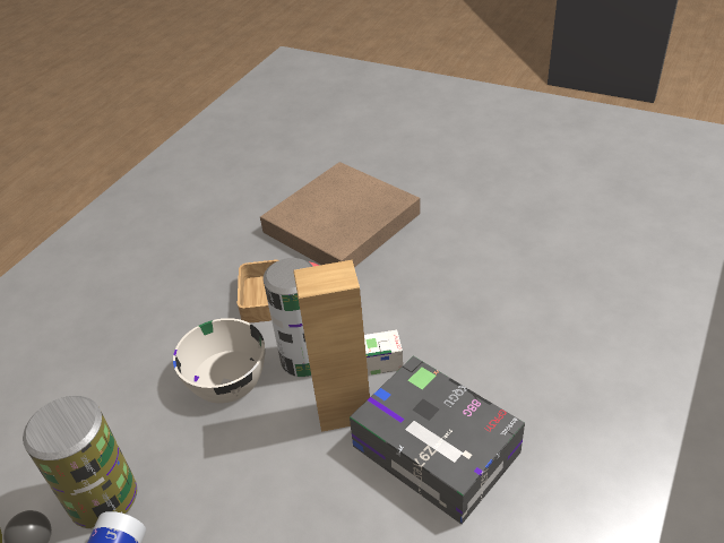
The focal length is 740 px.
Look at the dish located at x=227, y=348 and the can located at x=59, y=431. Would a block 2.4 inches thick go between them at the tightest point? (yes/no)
Yes.
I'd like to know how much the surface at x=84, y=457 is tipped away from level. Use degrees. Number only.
90
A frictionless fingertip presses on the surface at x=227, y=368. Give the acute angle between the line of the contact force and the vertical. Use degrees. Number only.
0
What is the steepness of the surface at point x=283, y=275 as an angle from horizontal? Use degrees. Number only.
0
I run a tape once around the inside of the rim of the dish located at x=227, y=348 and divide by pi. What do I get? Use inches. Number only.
3.6
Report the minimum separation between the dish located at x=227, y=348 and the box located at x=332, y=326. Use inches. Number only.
2.4
